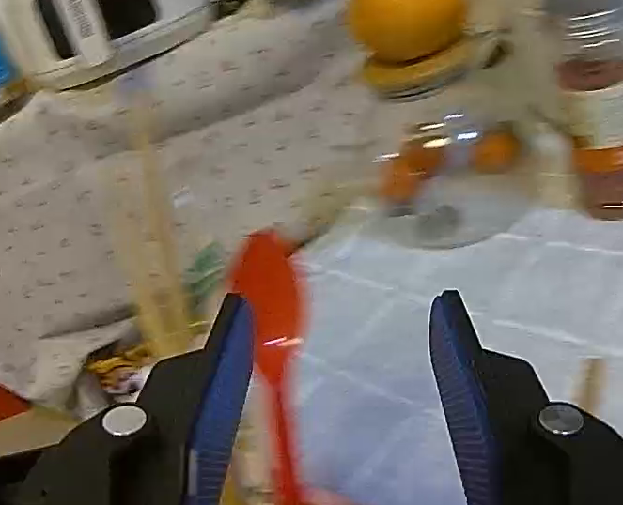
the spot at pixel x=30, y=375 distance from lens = 26.7 inches.
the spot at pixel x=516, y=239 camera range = 14.8 inches.
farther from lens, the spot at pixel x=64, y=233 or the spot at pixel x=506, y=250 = The spot at pixel x=64, y=233.
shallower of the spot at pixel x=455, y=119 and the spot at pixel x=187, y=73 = The spot at pixel x=455, y=119.
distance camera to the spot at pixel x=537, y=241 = 14.5 inches.
